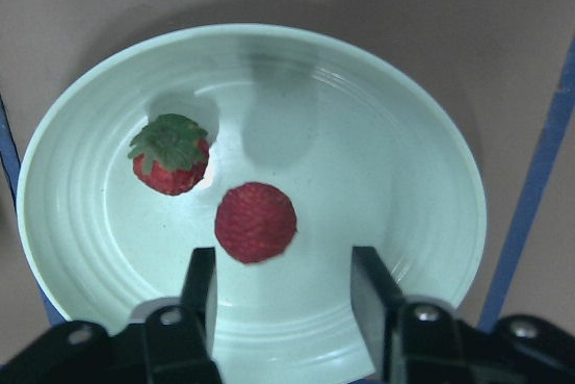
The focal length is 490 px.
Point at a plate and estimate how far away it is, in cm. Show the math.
Position in the image: (308, 116)
Endpoints: (50, 108), (461, 298)
Span in pixels = sqrt((461 - 50)^2 + (298 - 108)^2) = 453 px
True span: about 19.0 cm
Distance from the camera = focal length * true span / span in pixels = 490 * 19.0 / 453 = 20.6 cm
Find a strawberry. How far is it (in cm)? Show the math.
Position in the image: (255, 222)
Endpoints: (215, 222), (295, 222)
Span in pixels = 295 - 215 = 80 px
True span: about 3.3 cm
Distance from the camera = focal length * true span / span in pixels = 490 * 3.3 / 80 = 20.2 cm
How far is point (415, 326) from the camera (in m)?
0.105
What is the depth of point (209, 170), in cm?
21.5
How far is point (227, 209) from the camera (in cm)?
19.5
